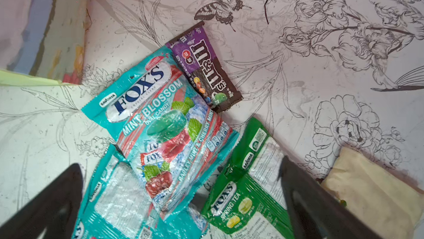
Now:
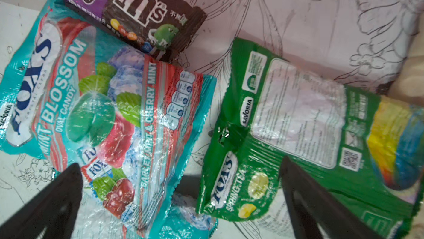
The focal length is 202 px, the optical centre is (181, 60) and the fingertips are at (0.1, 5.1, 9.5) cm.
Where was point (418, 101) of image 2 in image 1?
[333, 194]
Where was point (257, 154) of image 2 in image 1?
[249, 186]
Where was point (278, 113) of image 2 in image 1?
[266, 166]
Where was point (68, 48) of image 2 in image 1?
[173, 82]
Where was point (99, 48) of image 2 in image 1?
[188, 89]
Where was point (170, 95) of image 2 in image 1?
[216, 131]
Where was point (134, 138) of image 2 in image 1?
[186, 147]
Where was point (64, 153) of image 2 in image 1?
[135, 139]
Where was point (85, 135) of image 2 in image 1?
[157, 133]
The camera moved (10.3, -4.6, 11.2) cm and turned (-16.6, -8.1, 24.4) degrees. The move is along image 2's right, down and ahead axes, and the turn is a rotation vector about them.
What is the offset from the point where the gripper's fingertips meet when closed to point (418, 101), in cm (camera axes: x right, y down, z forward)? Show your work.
Match in image 1: (333, 194)
Lens distortion: small, but non-square pixels can throw off triangulation
Depth by eye ≈ 15.2 cm
Right of the camera ≈ 17.9 cm
Down from the camera ≈ 2.9 cm
Offset = (right, down, depth) − fingertips = (17.9, 2.9, 15.2) − (0.1, 5.1, 9.5) = (17.8, -2.2, 5.7) cm
Between the fingers? no
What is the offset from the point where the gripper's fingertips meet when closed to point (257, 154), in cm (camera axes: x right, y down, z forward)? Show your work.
Match in image 1: (249, 186)
Lens distortion: small, but non-square pixels can throw off triangulation
Depth by eye ≈ 14.6 cm
Right of the camera ≈ 5.5 cm
Down from the camera ≈ 6.3 cm
Offset = (right, down, depth) − fingertips = (5.5, 6.3, 14.6) − (0.1, 5.1, 9.5) = (5.4, 1.2, 5.1) cm
Between the fingers? no
